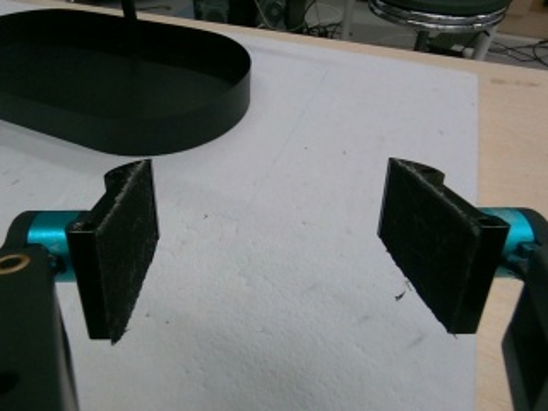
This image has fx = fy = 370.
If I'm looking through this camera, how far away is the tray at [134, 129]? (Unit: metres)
0.230 m from the camera.
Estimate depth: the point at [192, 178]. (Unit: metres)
It's about 0.232 m away.
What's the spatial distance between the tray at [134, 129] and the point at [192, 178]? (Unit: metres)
The distance is about 0.049 m.
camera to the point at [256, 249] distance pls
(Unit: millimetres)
That's 195 mm.
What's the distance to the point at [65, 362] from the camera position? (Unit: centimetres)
Its depth is about 4.9 cm.
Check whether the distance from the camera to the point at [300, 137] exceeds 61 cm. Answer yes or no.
no
